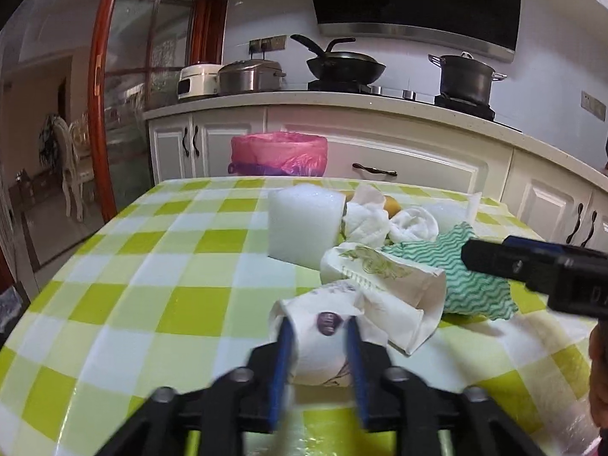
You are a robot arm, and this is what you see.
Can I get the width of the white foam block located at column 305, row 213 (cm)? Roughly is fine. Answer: 7cm.
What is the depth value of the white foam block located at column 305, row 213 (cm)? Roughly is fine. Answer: 23cm.
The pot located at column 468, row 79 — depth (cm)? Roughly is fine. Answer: 60cm.
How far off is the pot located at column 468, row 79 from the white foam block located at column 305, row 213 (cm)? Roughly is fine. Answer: 82cm.
